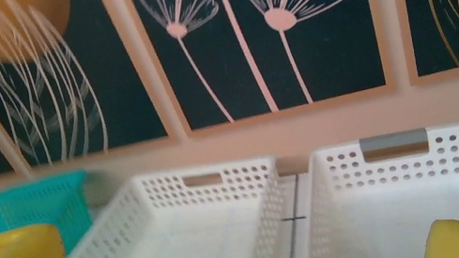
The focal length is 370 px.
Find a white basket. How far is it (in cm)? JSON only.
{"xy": [177, 253], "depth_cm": 52.8}
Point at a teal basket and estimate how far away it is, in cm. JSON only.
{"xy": [59, 208], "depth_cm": 55.3}
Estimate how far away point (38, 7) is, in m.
0.56
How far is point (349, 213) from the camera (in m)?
0.48
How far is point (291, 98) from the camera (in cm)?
55.7
